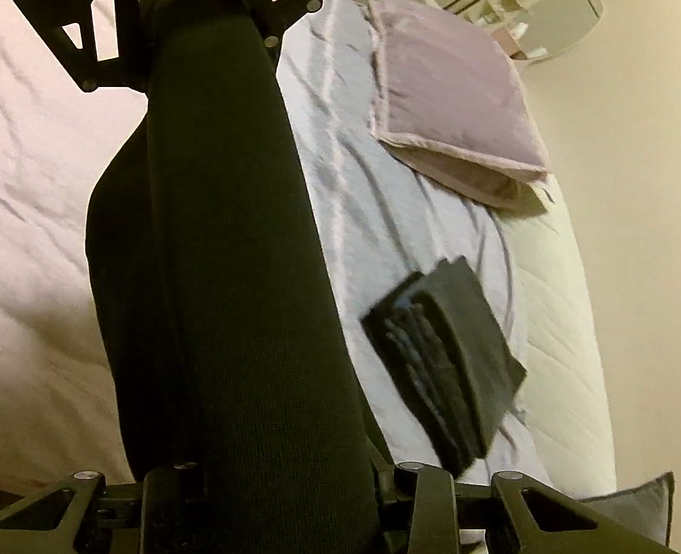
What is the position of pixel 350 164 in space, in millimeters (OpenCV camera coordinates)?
(23, -229, 902)

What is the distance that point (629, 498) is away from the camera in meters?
0.732

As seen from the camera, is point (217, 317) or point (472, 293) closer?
point (217, 317)

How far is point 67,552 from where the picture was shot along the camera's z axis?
5.1 centimetres

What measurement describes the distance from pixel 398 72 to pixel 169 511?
124.7 centimetres

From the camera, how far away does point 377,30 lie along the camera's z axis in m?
1.298

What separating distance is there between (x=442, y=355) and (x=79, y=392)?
0.566m

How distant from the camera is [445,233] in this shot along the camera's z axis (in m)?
1.081

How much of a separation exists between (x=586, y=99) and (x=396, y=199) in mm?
1147

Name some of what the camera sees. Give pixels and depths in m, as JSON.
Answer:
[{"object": "round table", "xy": [560, 24], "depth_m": 1.699}, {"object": "pale sheet", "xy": [361, 193], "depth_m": 0.889}, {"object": "lilac pillow", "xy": [457, 96], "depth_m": 1.110}]

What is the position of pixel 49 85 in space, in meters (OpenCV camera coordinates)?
(-0.373, -0.273, 0.474)

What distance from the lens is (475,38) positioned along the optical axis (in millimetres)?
1274

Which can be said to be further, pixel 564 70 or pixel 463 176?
pixel 564 70

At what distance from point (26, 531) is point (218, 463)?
0.128 ft

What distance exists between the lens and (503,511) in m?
0.073

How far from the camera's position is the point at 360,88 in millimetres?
1079

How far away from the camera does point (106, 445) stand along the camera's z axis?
37.3cm
